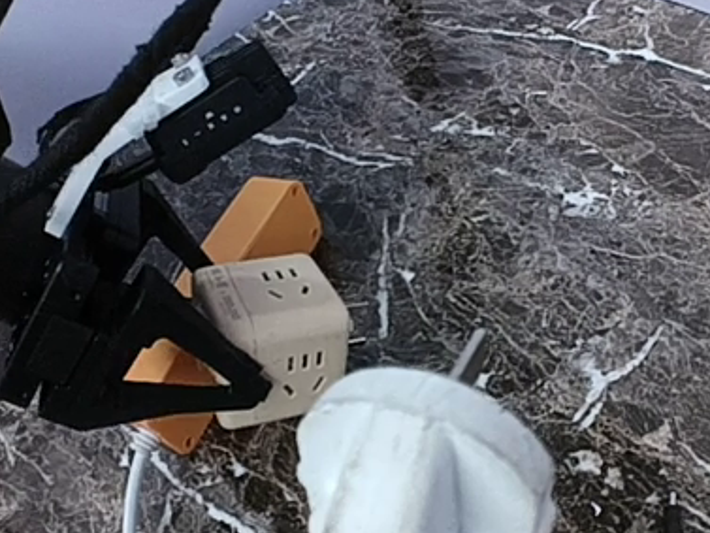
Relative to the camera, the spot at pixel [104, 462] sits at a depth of 33.2 cm.
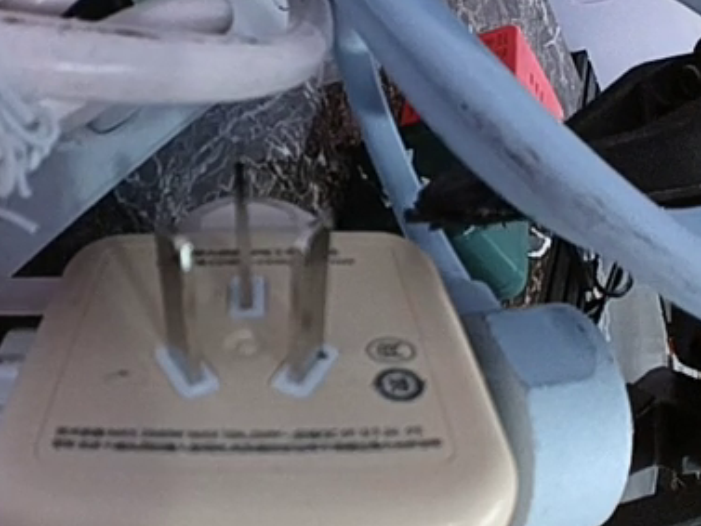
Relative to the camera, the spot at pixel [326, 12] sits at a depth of 8.2 cm.
